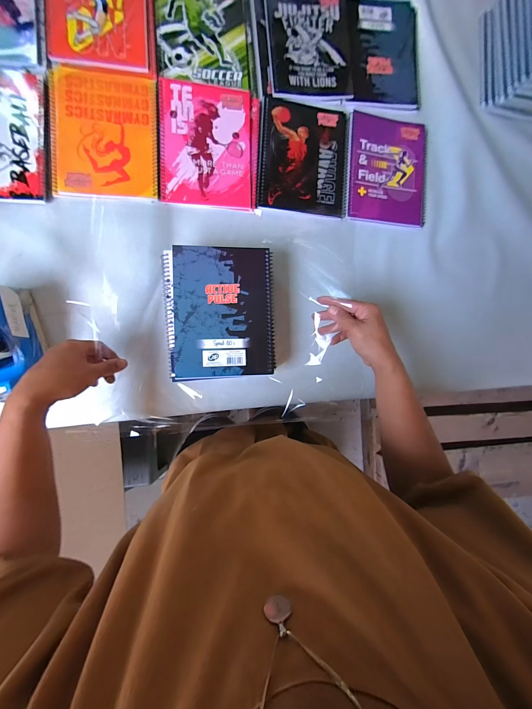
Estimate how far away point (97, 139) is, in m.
0.431
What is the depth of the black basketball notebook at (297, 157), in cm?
48.5
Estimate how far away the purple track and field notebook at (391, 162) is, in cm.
51.0
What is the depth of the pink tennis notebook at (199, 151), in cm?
45.8
